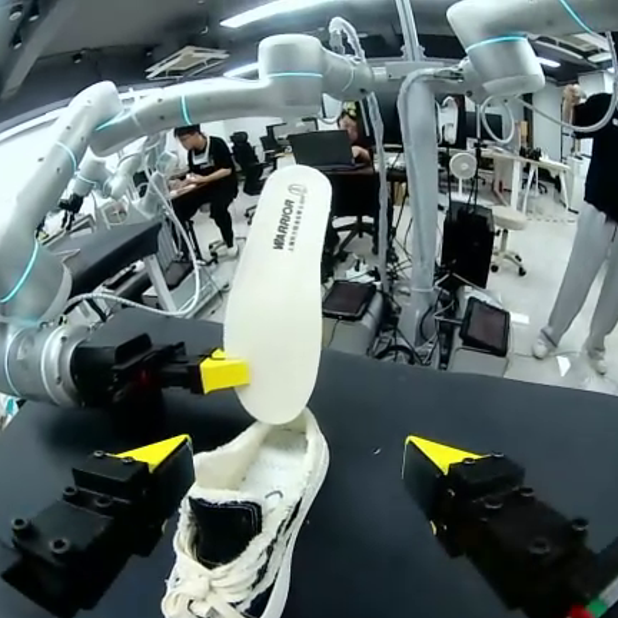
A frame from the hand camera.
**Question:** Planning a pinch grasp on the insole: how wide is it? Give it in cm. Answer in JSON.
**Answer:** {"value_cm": 7.6}

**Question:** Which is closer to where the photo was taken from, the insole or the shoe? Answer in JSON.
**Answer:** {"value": "shoe"}

